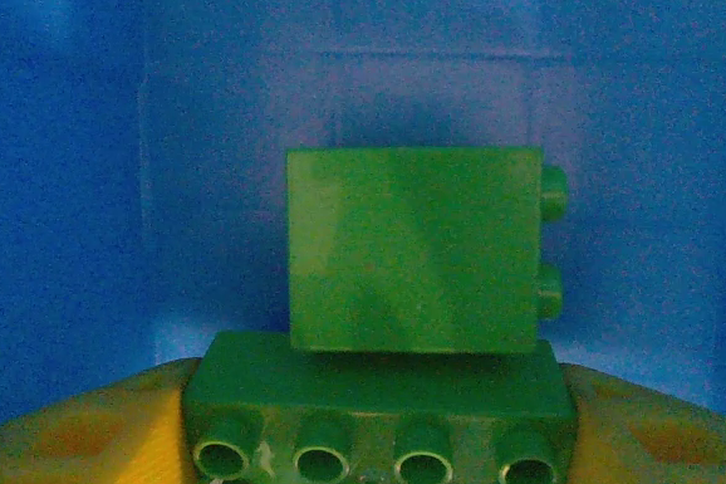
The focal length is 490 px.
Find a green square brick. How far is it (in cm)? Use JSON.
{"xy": [416, 242], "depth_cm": 7.3}
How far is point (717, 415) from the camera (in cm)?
7.0
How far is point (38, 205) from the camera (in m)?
0.082
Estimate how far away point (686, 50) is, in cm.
9.7
